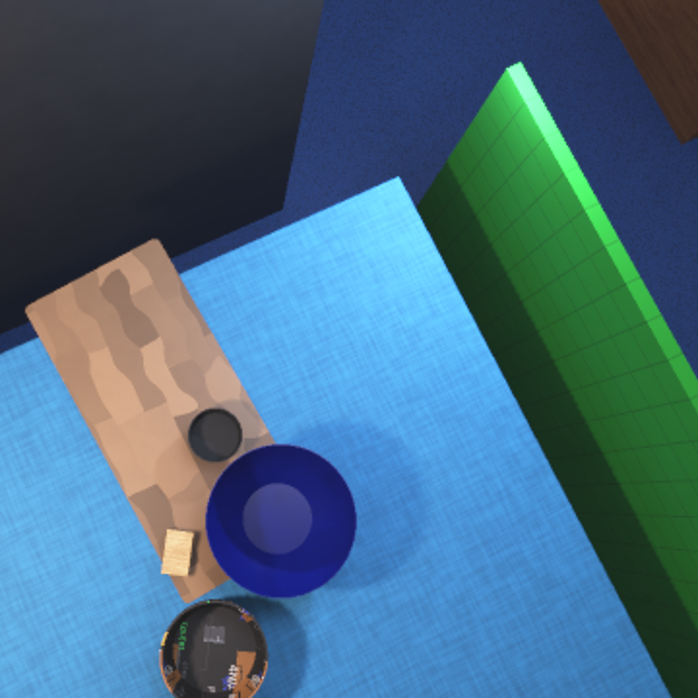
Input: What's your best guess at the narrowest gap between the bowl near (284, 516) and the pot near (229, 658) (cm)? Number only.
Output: 3
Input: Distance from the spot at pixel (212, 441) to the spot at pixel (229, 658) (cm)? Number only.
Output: 28
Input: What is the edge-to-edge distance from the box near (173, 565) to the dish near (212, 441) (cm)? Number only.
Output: 10
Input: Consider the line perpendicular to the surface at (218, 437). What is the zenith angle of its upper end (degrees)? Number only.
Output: 0
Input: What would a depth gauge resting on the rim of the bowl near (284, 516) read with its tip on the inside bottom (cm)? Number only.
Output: 8
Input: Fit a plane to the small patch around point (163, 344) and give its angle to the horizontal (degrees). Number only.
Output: 0
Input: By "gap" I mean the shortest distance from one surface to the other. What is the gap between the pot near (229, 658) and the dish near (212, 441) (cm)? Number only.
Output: 17
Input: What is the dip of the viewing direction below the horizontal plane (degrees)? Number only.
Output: 77
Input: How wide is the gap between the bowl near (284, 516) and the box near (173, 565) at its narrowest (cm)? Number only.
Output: 4
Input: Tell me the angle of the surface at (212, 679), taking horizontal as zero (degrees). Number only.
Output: 0
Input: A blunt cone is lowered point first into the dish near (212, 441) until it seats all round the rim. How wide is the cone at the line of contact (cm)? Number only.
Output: 7
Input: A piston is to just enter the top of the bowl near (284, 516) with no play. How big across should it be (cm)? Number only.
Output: 19
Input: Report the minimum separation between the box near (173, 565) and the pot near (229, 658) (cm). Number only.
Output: 4
